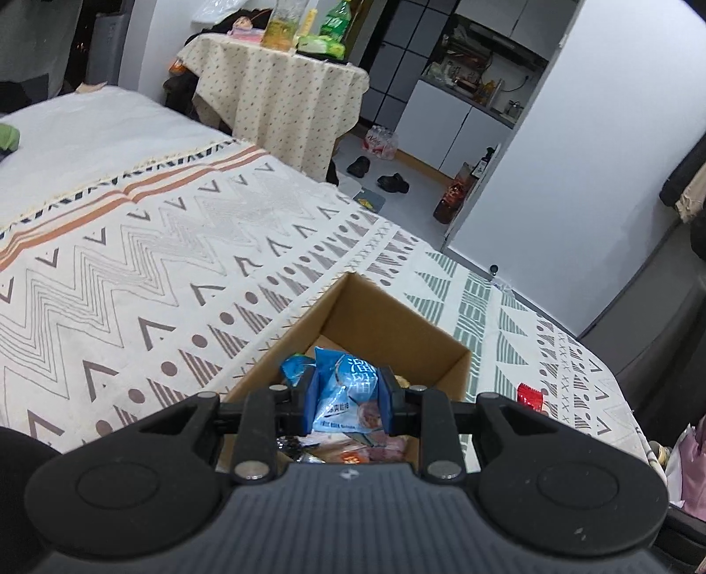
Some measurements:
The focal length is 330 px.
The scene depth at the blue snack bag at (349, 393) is 13.3 centimeters.
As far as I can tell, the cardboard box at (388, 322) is 33.1 centimeters from the camera.
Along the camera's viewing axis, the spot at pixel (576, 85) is 92.2 centimeters out.
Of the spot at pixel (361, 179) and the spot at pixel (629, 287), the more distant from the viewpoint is the spot at pixel (361, 179).
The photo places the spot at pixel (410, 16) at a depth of 224.4 centimeters.
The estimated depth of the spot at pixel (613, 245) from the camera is 118.0 centimeters.
